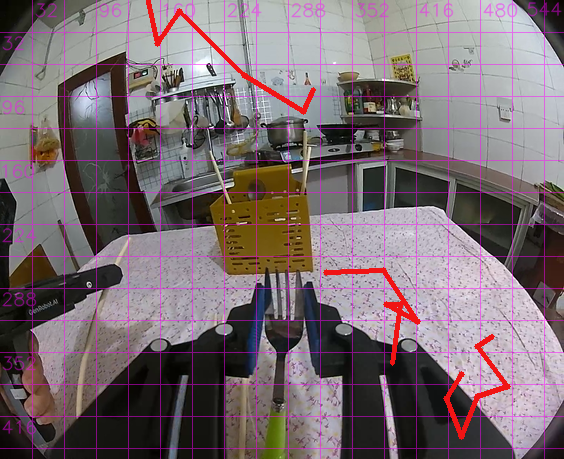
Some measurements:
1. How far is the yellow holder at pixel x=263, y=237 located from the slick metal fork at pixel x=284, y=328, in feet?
Approximately 0.8 feet.
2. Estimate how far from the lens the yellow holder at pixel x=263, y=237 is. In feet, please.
Depth: 1.1 feet.
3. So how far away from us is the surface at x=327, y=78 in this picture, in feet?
5.1 feet from the camera.
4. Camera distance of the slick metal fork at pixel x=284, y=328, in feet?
About 0.3 feet.
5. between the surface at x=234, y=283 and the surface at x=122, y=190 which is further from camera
The surface at x=122, y=190, I'd say.
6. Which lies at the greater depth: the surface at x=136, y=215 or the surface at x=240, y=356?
The surface at x=136, y=215 is more distant.
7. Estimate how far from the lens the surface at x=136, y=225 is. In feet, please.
Around 4.7 feet.
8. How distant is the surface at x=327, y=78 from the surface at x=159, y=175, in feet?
~5.3 feet
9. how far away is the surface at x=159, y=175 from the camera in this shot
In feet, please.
Estimated at 4.4 feet.
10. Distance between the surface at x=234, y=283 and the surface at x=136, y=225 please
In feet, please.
It's about 4.9 feet.
